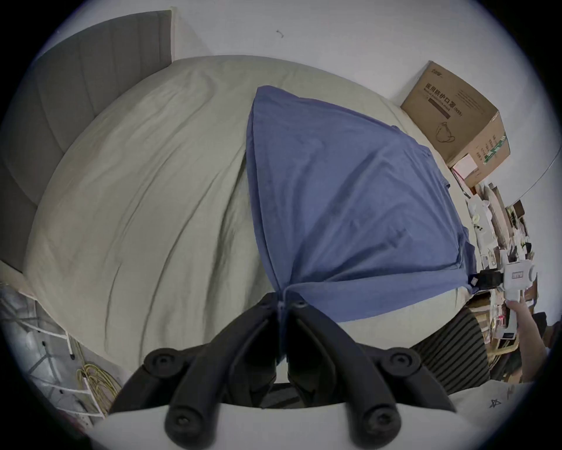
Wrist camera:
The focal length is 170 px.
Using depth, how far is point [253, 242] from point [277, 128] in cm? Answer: Roughly 19.9 centimetres in a straight line.
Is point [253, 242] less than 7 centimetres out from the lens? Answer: no
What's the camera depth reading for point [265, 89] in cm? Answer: It's about 31.9 centimetres away.
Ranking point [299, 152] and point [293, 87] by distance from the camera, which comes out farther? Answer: Point [293, 87] is further.
